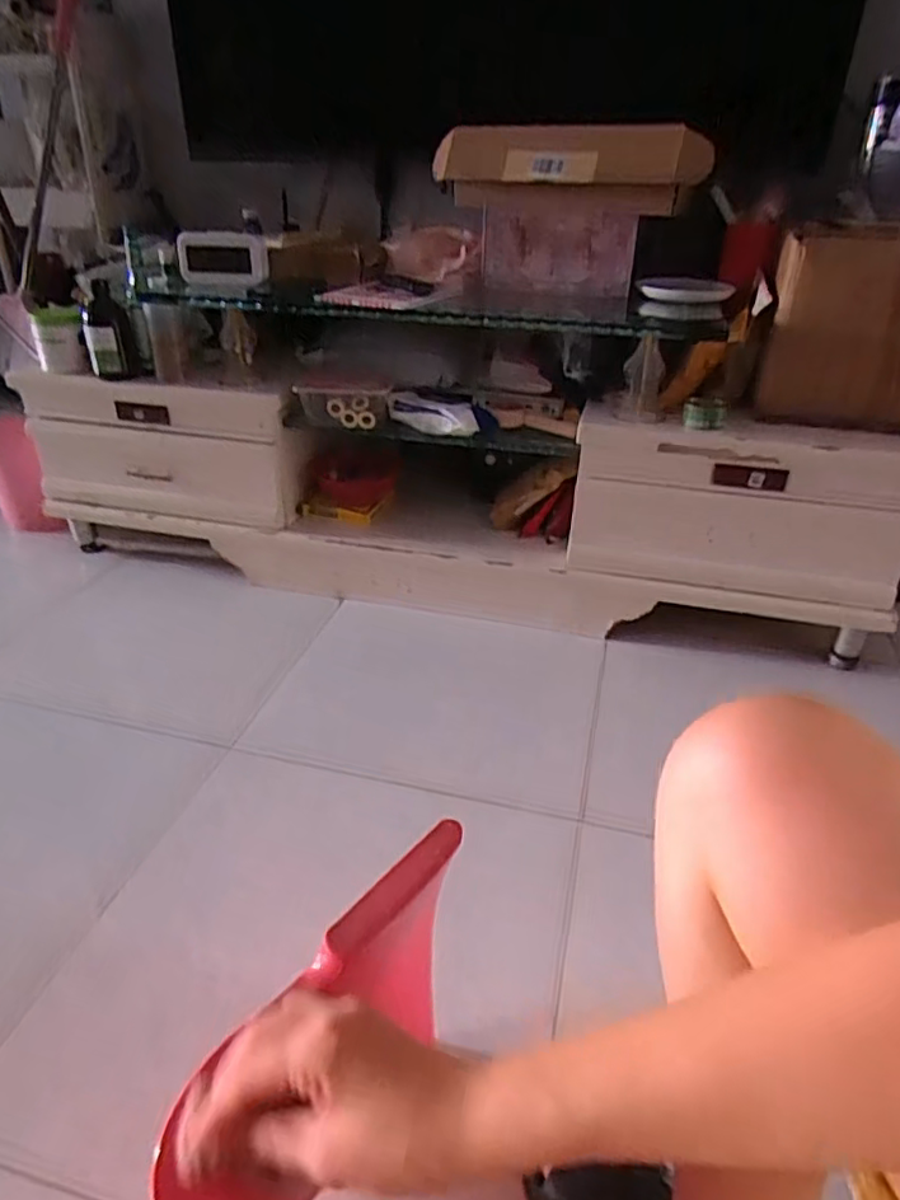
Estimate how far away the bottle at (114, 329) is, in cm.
130.5
